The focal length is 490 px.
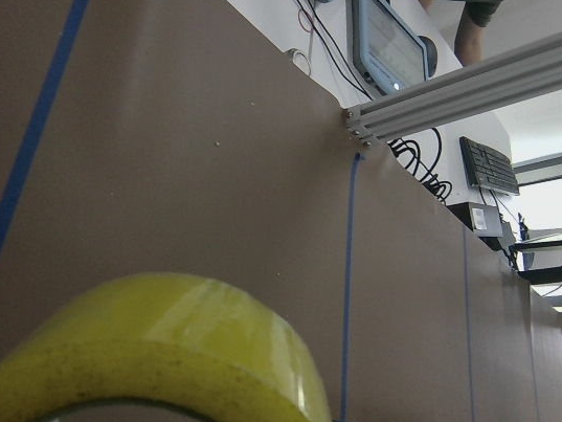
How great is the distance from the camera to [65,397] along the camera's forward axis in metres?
0.086

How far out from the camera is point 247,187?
1.658ft

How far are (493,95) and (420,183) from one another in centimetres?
28.9

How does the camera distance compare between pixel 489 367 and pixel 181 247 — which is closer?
pixel 181 247

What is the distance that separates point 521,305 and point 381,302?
0.689 metres

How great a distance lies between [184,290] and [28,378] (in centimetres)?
3.7

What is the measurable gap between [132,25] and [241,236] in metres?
0.218

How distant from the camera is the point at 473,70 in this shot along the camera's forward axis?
574 mm

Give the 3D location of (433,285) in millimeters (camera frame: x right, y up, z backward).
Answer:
(254, -124, -814)

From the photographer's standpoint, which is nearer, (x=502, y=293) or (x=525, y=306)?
(x=502, y=293)

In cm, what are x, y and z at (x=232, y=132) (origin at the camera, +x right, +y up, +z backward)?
(-5.0, 8.2, -50.5)

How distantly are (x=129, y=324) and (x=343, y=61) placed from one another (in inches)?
29.61

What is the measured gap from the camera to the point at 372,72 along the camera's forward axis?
0.827m

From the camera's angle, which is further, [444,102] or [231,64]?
[444,102]

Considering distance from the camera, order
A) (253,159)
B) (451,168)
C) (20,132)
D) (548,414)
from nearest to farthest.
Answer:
(20,132)
(253,159)
(451,168)
(548,414)

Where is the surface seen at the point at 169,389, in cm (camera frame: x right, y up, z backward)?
(-2.0, -3.1, -8.5)

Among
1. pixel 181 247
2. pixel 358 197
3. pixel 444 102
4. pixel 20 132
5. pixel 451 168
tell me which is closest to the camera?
pixel 20 132

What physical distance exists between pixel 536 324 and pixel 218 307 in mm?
1355

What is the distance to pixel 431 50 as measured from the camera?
1.061 metres

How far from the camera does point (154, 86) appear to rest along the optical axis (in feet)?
1.423

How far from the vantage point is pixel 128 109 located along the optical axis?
407 millimetres

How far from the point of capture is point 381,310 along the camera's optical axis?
66.9 cm

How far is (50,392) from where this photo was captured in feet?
0.284
